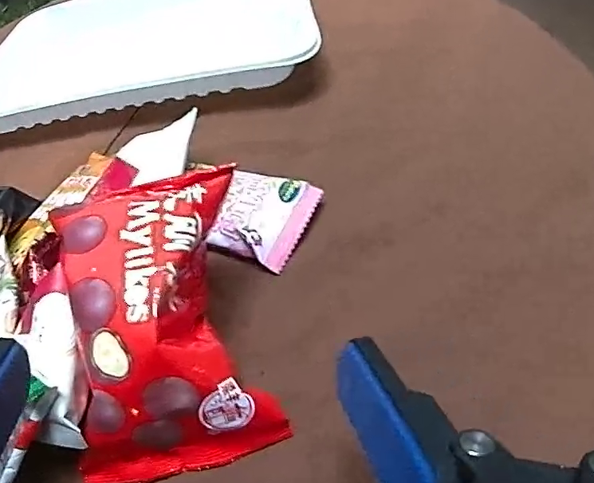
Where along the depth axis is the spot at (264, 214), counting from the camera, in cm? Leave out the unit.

23.7

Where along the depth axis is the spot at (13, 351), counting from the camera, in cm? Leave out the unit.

9.0

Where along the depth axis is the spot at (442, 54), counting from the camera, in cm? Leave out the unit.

34.7

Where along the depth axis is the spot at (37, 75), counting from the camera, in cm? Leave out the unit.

38.7

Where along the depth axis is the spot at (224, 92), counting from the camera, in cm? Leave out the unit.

34.0

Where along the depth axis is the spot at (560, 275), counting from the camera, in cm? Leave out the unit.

21.9

